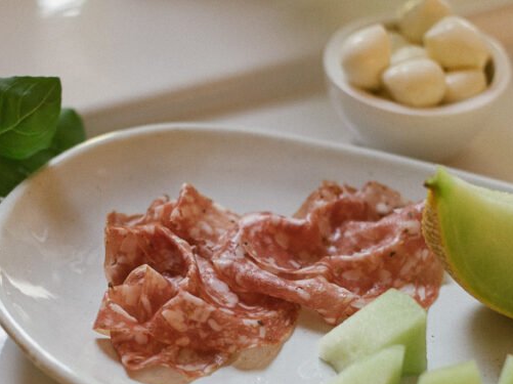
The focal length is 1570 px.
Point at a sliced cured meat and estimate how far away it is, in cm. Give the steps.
Location: (251, 270)
Edges: (103, 302), (421, 239)
Size in the image = √((421 − 103)² + (302 − 239)²) = 324 px
Actual size ≈ 11.8 cm
Distance from the camera = focal length × actual size / size in the image = 1570 × 11.8 / 324 = 57.2 cm
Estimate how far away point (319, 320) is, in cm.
56.6
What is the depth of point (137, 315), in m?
0.554
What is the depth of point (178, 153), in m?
0.622
